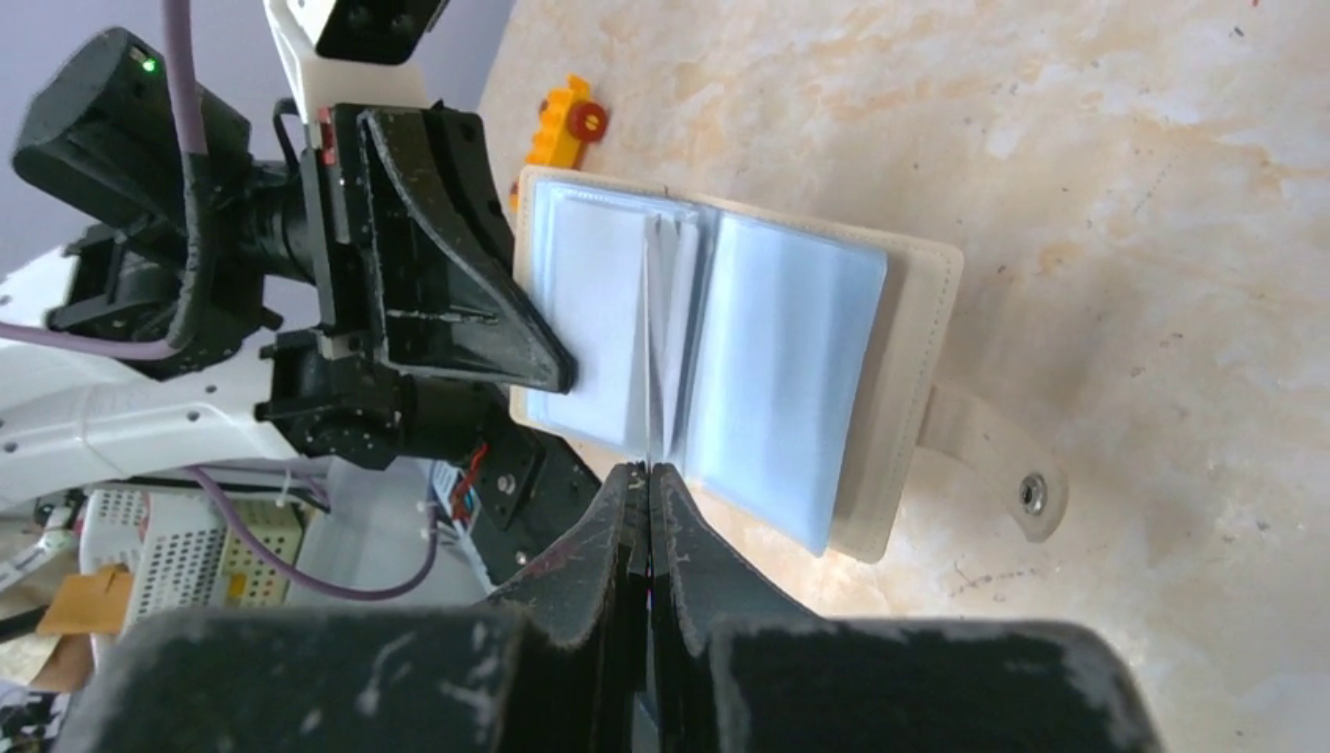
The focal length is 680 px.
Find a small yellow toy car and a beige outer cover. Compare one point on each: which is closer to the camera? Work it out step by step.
Small yellow toy car: pixel (574, 118), depth ≈ 47.1 cm
Beige outer cover: pixel (926, 262), depth ≈ 17.5 cm
Comparison: 17.5 < 47.1
Answer: beige outer cover
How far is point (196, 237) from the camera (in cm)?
27.9
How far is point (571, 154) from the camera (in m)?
0.489
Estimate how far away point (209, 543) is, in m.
0.784
